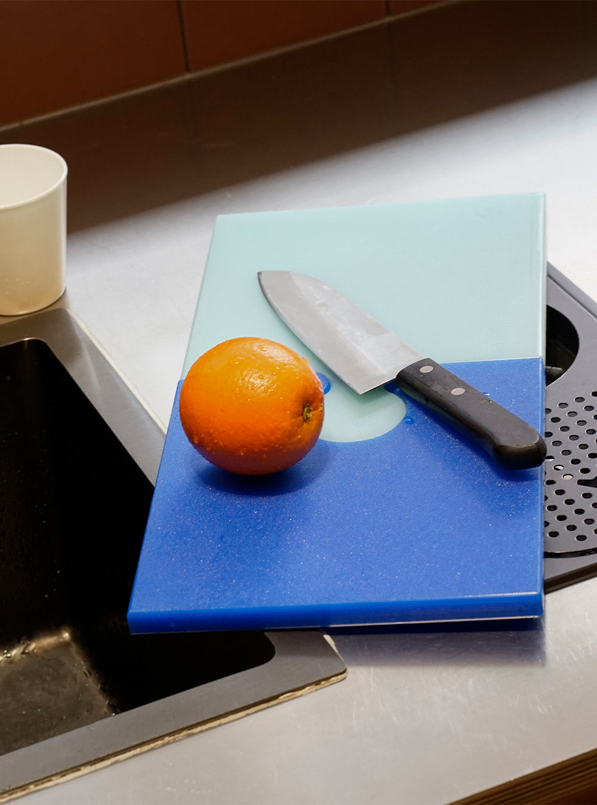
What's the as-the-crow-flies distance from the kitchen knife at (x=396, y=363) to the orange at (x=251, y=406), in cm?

roughly 13.7 cm

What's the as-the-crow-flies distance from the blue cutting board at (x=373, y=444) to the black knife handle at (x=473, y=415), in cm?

roughly 6.7 cm

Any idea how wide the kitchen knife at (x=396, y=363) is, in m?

roughly 0.040 m

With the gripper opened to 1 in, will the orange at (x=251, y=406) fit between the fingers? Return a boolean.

false

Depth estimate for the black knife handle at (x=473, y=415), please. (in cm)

roughly 86.7 cm

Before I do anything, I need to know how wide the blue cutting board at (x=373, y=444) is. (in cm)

roughly 23.2 cm

